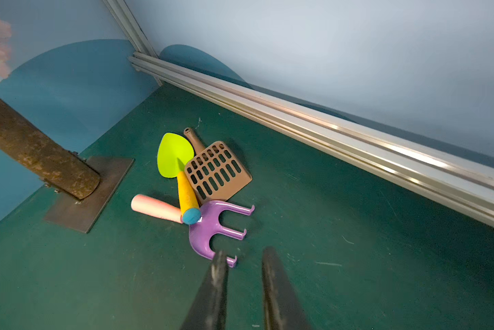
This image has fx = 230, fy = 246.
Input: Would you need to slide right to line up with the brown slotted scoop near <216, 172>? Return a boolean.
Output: False
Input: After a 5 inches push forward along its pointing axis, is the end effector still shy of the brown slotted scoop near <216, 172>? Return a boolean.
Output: True
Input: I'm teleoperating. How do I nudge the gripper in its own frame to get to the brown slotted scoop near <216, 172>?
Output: Left by 1.7 inches; down by 5.0 inches; forward by 9.6 inches
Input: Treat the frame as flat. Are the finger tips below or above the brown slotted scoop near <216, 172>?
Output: Below
